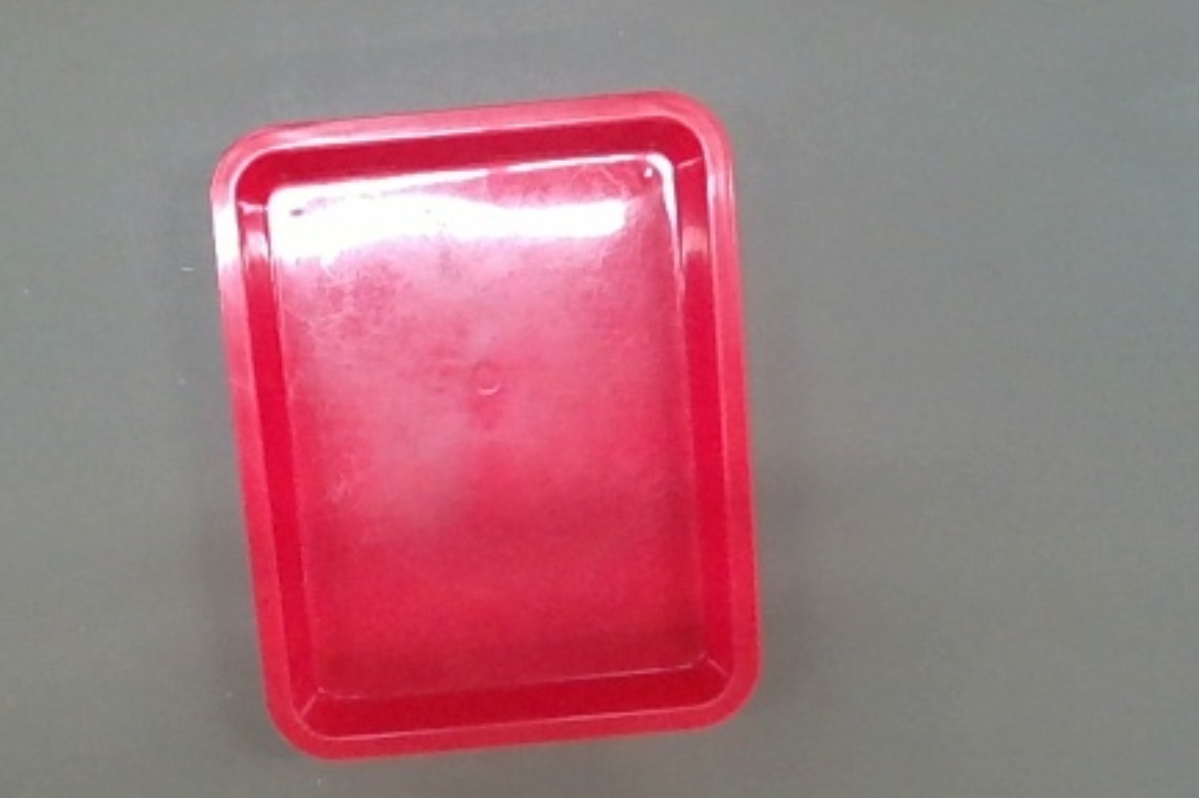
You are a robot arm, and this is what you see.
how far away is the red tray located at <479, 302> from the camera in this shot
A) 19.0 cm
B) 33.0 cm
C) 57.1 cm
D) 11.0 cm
C
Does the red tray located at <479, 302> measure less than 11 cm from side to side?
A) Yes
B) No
B
